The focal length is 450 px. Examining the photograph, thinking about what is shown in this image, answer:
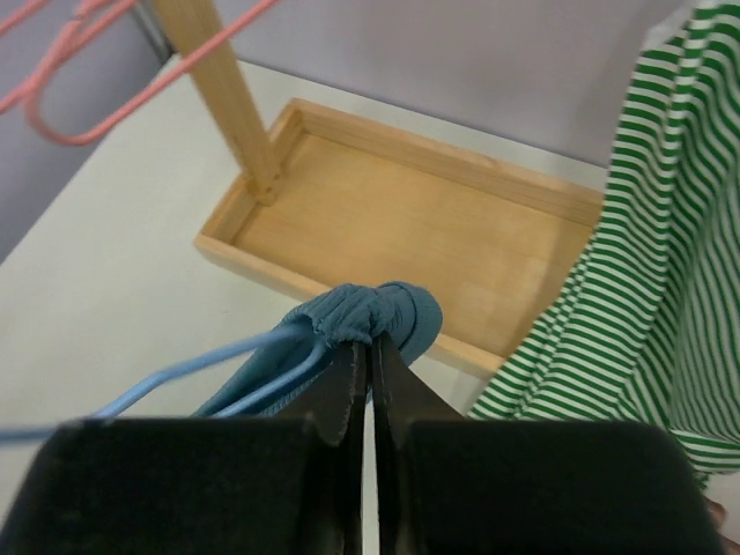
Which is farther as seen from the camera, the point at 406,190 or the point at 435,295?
the point at 406,190

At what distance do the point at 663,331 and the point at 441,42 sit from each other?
38.6cm

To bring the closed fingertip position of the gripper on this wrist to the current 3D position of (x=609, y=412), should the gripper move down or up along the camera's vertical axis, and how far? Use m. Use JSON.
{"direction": "down", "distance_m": 0.095}

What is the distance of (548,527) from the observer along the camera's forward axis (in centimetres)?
3.0

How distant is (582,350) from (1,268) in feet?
2.287

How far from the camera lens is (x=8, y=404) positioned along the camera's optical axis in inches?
20.05

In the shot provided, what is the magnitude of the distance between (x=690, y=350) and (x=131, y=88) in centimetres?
81.1

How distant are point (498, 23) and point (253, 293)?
0.400 m

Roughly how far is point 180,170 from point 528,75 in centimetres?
46.3

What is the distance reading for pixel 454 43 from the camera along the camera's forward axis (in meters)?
0.512

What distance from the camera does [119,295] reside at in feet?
1.813

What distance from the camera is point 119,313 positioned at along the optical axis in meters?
0.543

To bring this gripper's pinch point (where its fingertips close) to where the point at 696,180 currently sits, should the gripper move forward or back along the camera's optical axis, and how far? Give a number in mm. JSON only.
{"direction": "forward", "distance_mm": 140}

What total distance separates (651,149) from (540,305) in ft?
0.743

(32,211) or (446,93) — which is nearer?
(446,93)

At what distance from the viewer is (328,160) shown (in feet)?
1.984

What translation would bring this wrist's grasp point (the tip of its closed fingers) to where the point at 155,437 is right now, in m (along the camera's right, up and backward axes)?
(-0.015, 0.008, 0.115)

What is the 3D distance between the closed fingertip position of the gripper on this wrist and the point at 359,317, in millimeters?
15

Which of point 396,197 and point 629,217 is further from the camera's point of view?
point 396,197

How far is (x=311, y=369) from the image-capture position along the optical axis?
0.455 ft

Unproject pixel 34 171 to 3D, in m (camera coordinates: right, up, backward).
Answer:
(-0.471, 0.153, -0.619)

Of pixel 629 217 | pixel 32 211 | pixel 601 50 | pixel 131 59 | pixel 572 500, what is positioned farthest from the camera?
pixel 131 59

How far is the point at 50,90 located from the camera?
60.2cm

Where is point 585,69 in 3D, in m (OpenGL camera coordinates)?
(0.222, 0.224, -0.471)

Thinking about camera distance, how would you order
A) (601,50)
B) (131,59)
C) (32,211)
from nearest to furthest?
(601,50)
(32,211)
(131,59)

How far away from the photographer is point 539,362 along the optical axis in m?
0.408

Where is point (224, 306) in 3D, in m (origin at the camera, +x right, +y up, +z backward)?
(-0.177, -0.029, -0.536)
